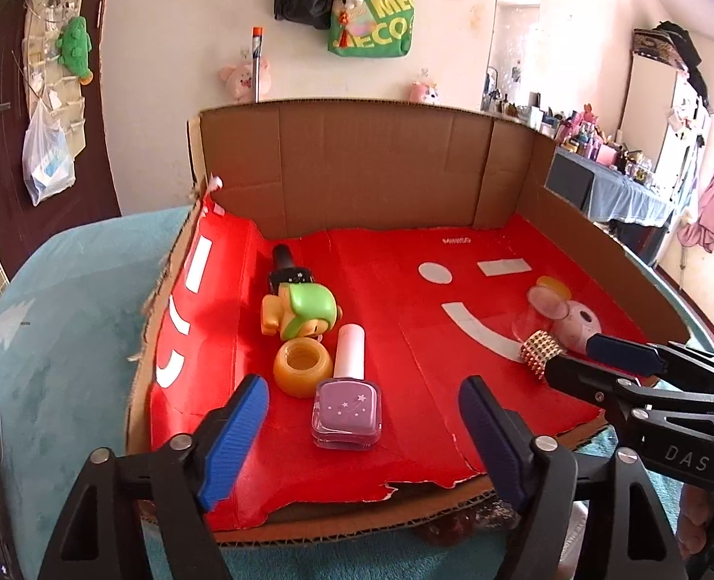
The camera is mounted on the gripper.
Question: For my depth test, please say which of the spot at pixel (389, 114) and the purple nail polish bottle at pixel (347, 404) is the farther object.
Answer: the spot at pixel (389, 114)

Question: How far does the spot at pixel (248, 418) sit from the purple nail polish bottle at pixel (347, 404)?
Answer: about 6.5cm

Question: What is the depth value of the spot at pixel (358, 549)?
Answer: about 10.7cm

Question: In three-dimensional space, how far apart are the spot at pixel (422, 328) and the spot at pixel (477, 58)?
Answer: about 150.7cm

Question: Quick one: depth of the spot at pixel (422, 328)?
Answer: about 21.6cm

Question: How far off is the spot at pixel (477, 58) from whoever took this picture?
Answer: about 107.4cm

